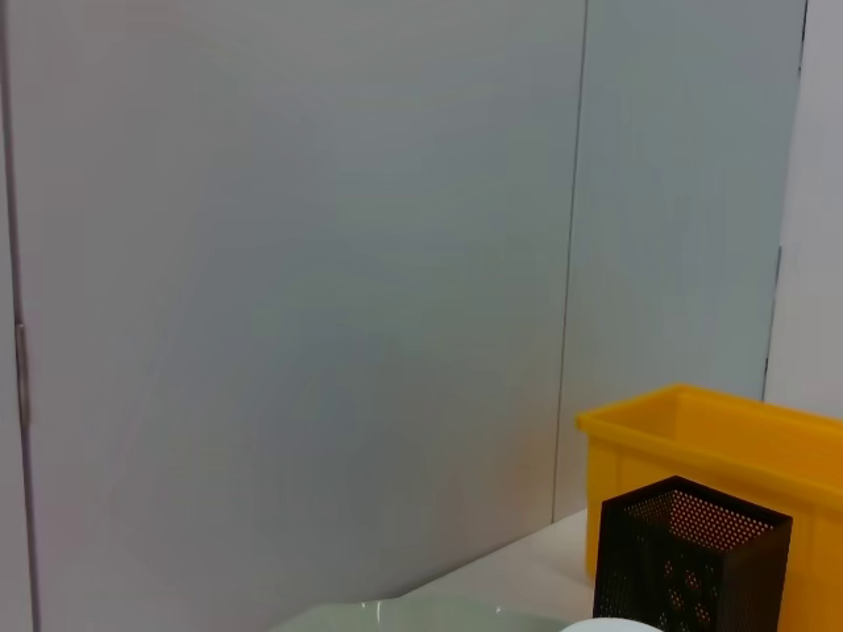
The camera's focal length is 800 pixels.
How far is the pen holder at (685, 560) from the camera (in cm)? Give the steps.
Actual span ≈ 9.6 cm
Edges: (599, 547), (786, 564)
Span in the image = √((786 − 599)² + (564 − 547)²) = 188 px
Distance = focal length × actual span ÷ span in the image = 800 × 9.6 ÷ 188 = 40.9 cm
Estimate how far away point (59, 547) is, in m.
0.38
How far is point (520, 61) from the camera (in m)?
0.56
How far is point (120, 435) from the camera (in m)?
0.40
